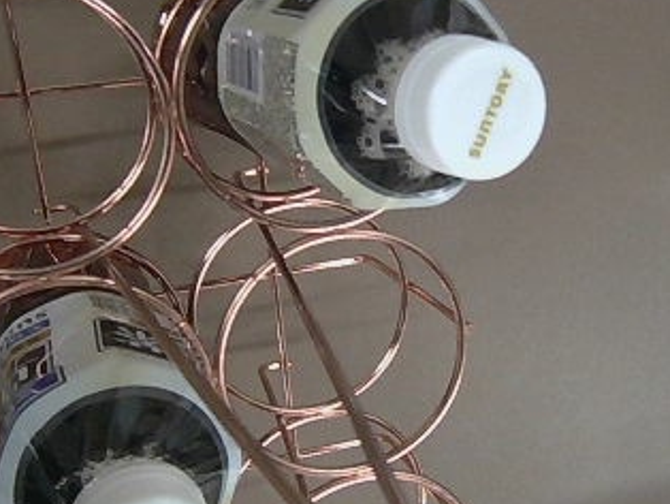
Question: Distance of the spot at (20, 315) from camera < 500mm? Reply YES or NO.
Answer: YES

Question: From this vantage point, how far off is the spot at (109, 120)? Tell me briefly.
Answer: I'd say 440mm.

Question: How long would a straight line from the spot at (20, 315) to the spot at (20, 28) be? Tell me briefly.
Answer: Close to 137mm.

